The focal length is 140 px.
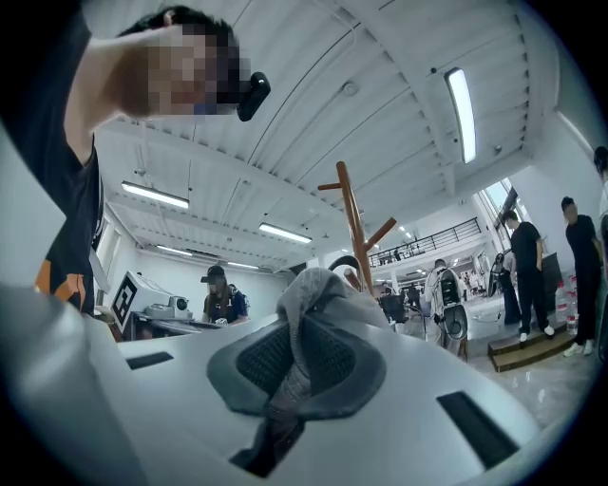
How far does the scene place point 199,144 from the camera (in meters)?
1.308

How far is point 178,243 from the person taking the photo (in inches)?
147.68

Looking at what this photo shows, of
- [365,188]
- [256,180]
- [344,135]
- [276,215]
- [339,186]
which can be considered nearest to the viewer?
[339,186]

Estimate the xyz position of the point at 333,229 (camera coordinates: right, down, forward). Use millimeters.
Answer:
(722, -283, 3436)

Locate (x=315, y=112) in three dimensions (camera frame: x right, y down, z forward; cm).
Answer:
(11.6, -128.1, 114.6)

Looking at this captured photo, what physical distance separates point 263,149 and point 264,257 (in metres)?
3.696

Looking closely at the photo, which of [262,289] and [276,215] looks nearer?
[276,215]

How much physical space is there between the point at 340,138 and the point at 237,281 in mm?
4927

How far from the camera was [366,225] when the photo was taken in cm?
316.0

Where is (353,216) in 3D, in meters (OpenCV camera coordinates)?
(0.126, -0.061, 0.350)

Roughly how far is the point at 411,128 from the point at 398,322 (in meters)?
3.047

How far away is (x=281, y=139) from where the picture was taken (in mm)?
1416

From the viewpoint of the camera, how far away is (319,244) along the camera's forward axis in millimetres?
4223

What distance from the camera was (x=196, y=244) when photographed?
4.019m

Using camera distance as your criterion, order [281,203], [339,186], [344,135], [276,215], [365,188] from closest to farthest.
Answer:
1. [339,186]
2. [344,135]
3. [365,188]
4. [281,203]
5. [276,215]

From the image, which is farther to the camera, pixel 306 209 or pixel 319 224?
pixel 319 224

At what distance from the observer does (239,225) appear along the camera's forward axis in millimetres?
3199

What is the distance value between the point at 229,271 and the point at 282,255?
1.977 m

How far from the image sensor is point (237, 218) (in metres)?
2.923

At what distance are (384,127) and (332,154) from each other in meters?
0.694

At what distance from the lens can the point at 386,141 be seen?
55.11 inches

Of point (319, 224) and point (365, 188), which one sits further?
point (319, 224)

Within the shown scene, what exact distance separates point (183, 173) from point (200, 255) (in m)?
3.547
